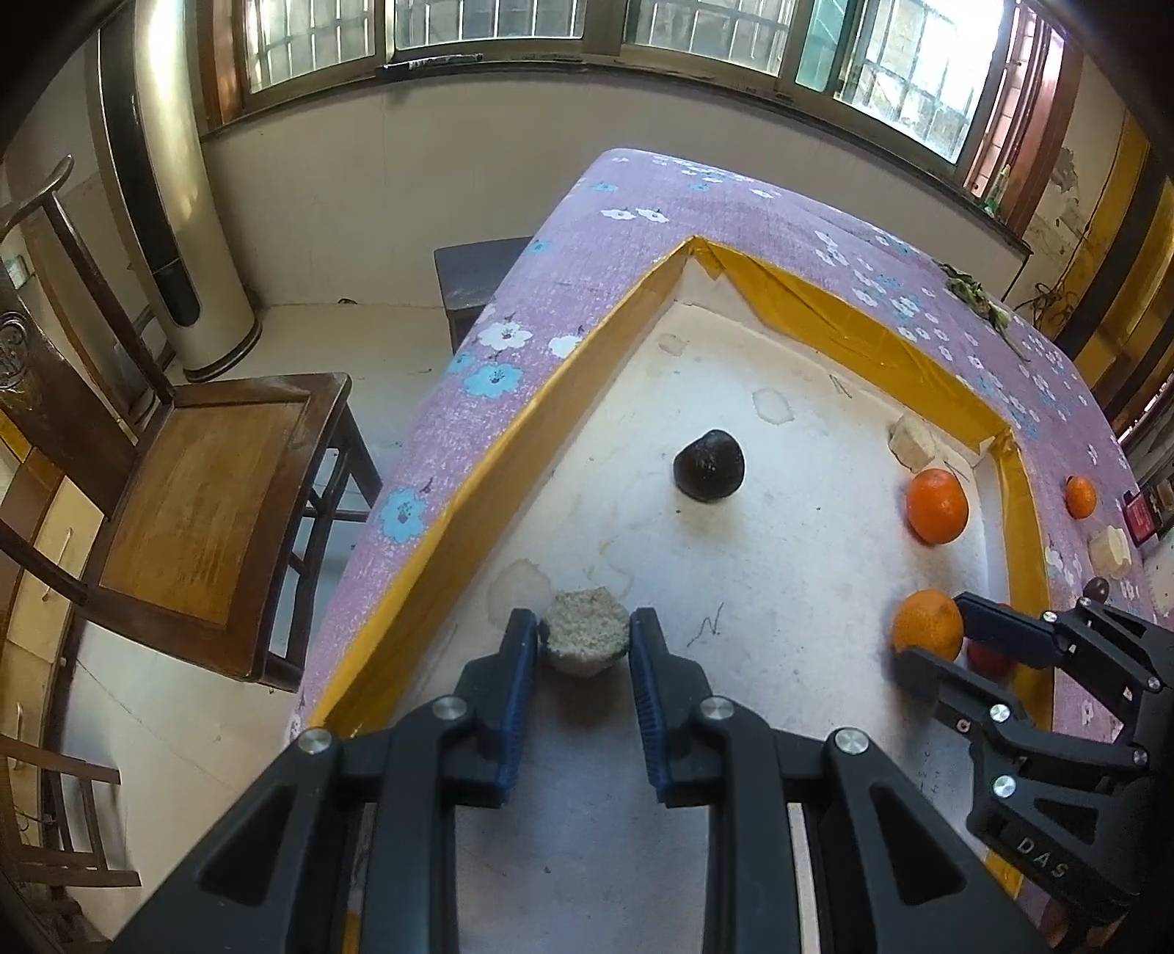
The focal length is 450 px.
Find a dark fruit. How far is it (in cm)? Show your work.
Pixel: (711, 468)
Edges: (679, 489), (741, 449)
Size in the image = sqrt((741 - 679)**2 + (489 - 449)**2) = 74 px
Physical size ~ 2.7 cm
Depth = focal length * physical size / size in the image = 450 * 2.7 / 74 = 16.4 cm
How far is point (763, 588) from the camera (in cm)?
14.8
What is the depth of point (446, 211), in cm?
109.5
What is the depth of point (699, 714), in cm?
7.5
